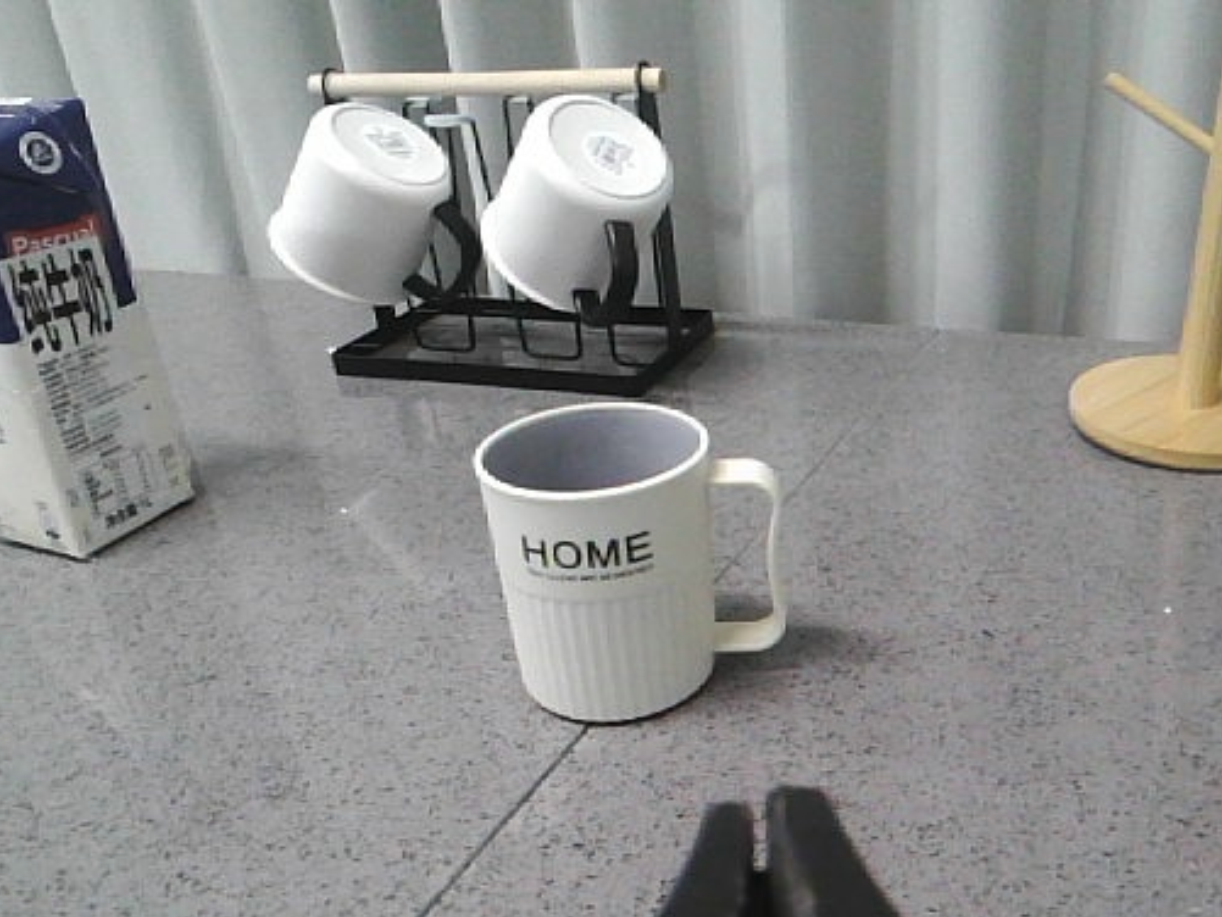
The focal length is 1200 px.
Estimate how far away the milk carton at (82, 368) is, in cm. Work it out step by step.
Actual size ≈ 20.2 cm
Edge pixels: (82, 110), (82, 557)
Size in the image = 557 - 110 = 447 px
Distance from the camera = focal length · actual size / size in the image = 1200 · 20.2 / 447 = 54.2 cm
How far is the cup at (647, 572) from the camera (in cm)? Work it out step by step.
Actual size ≈ 11.4 cm
Edge pixels: (610, 404), (677, 703)
Size in the image = √((677 - 610)² + (703 - 404)²) = 306 px
Distance from the camera = focal length · actual size / size in the image = 1200 · 11.4 / 306 = 44.7 cm
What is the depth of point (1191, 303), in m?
0.613
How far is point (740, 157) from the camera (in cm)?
82.7
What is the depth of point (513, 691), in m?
0.463
